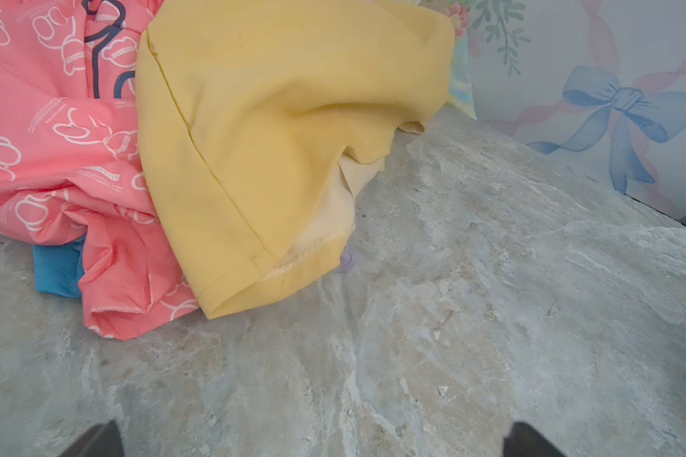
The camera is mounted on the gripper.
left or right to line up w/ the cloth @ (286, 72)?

left

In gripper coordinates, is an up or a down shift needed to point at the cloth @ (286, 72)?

up

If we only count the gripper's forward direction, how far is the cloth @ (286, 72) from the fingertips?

around 10.6 in

